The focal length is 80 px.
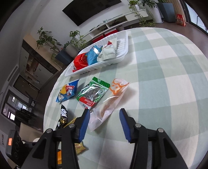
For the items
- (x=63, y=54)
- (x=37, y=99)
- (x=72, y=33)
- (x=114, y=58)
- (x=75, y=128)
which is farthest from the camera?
(x=37, y=99)

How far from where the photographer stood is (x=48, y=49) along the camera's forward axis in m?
2.047

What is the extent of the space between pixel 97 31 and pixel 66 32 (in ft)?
3.062

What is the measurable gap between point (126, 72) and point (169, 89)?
0.325 ft

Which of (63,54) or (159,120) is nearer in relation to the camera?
(159,120)

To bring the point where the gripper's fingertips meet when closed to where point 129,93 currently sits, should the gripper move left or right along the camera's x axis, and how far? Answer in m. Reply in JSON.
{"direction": "right", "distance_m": 0.045}

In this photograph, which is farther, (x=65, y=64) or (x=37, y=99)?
(x=37, y=99)

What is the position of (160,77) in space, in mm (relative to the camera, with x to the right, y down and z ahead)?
(103, -24, 119)

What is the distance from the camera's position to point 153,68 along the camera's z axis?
0.136 m

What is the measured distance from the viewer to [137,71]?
0.506ft

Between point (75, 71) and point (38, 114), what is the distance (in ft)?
10.680

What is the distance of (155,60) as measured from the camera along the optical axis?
0.141 meters

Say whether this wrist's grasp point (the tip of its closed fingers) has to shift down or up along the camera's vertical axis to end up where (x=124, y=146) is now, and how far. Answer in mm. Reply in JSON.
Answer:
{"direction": "down", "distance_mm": 50}

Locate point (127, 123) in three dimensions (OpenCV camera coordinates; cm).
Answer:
(2.6, 3.6, 8.1)

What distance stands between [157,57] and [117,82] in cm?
11.6

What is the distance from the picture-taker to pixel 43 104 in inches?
85.94

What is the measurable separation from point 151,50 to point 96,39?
1.972 metres

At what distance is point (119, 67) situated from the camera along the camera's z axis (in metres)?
0.194

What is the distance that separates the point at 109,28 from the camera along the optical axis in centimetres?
141.0

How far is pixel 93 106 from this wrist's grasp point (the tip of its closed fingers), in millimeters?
49

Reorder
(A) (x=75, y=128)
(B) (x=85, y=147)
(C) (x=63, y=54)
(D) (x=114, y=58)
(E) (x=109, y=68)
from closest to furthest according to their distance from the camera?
1. (A) (x=75, y=128)
2. (B) (x=85, y=147)
3. (D) (x=114, y=58)
4. (E) (x=109, y=68)
5. (C) (x=63, y=54)

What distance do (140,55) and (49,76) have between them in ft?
12.573

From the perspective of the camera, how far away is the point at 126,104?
5.30 inches

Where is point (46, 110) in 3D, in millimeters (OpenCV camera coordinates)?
(-327, 112, 354)

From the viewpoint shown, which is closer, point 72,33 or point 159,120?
point 159,120

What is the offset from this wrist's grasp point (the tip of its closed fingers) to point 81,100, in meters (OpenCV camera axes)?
(-0.055, -0.013, 0.054)

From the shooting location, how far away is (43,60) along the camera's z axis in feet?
7.314
